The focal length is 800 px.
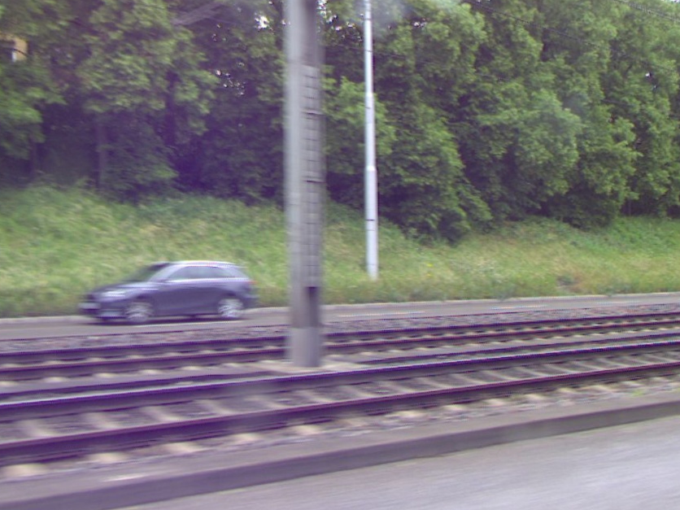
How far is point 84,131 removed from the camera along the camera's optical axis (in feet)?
116

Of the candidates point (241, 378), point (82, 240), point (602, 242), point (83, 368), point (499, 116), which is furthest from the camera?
point (602, 242)

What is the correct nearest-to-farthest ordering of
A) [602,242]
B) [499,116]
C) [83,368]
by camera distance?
[83,368]
[499,116]
[602,242]

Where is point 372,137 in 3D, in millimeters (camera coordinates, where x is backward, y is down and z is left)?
(-30819, -4281, -1113)

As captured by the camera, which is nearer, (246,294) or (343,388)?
(343,388)

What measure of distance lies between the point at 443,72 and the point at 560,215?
11.1m

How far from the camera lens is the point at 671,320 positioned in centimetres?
1992

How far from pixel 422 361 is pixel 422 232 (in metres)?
25.0

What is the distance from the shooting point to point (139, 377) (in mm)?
9020

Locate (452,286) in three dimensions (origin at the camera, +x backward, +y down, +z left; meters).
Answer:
(-31.06, 1.10, -4.02)

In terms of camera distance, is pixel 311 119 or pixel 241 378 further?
pixel 311 119

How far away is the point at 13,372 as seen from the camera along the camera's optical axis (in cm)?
899

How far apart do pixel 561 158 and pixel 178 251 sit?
68.0ft

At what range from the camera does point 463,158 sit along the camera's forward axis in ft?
133

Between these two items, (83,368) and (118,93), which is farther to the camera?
(118,93)

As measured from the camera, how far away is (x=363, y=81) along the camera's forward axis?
29.6 metres

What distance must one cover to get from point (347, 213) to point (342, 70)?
5923 mm

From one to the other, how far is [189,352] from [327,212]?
22.3 metres

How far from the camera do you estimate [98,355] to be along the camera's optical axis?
11.2 metres

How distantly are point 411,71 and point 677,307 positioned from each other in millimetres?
15008

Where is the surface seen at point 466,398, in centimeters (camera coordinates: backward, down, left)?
(-886, 144, -128)

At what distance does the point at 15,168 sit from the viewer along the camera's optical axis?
107ft

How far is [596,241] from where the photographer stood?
144ft
